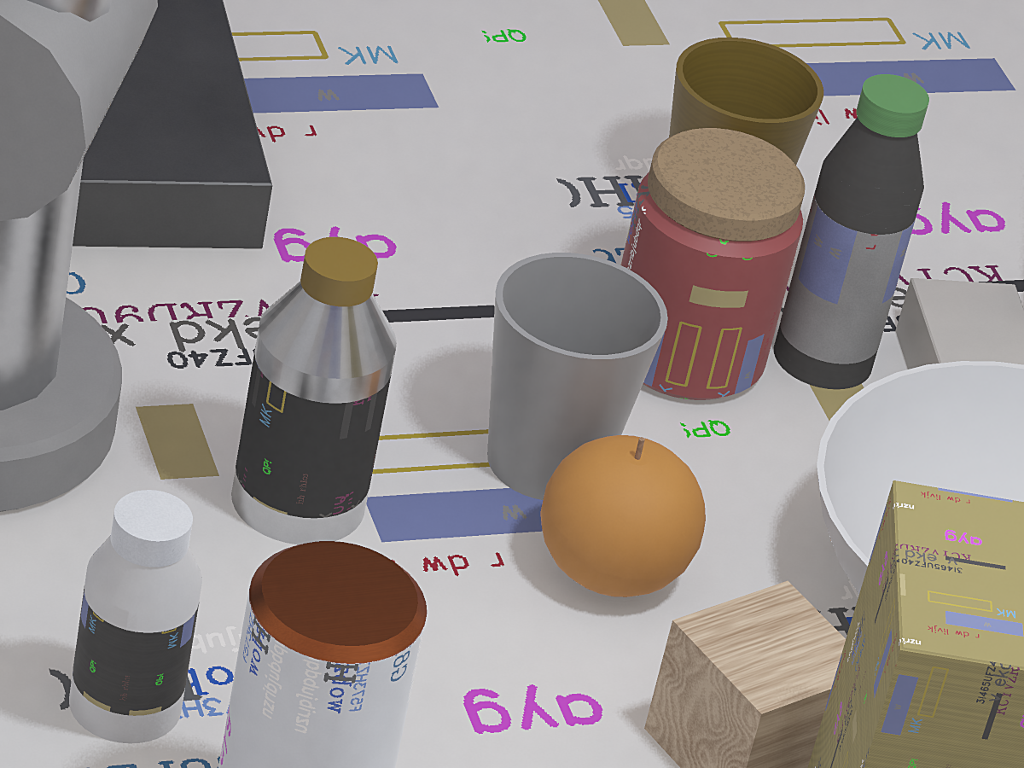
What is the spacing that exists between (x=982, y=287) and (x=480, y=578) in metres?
0.317

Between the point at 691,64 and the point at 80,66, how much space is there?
408 millimetres

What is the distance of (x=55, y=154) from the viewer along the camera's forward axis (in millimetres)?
1516

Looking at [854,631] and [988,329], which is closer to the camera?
[854,631]

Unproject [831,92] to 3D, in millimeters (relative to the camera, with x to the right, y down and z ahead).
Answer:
(162, -148, 1995)

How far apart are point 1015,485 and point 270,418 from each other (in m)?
0.343

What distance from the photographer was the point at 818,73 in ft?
6.583

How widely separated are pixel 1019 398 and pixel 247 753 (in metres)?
0.439

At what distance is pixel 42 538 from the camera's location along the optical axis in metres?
1.622

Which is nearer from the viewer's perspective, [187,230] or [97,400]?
[97,400]

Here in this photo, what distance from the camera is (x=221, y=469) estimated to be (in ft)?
5.499

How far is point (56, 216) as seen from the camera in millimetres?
1580

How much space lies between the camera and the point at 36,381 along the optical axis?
1631 millimetres

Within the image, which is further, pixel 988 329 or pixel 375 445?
pixel 988 329

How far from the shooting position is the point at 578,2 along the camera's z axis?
2021 mm

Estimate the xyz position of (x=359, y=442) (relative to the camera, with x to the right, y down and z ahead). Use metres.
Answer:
(-0.063, 0.024, 1.621)

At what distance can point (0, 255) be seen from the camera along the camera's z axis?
1576 millimetres
